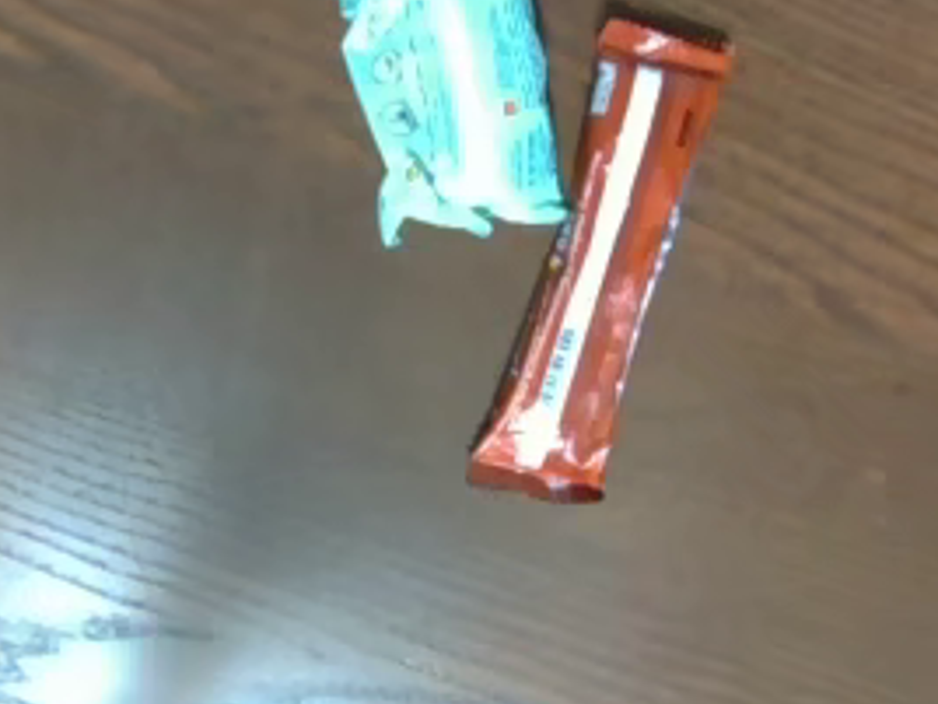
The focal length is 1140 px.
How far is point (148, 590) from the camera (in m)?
0.424
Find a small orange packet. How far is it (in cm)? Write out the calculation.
Location: (659, 75)
Edge pixels: (532, 494), (668, 37)
Size in pixels = √((668 − 532)² + (494 − 37)²) = 477 px
Real size ≈ 17.9 cm
Depth = focal length × real size / size in pixels = 1140 × 17.9 / 477 = 42.8 cm
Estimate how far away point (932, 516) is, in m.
0.456
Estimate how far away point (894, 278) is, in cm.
44.9
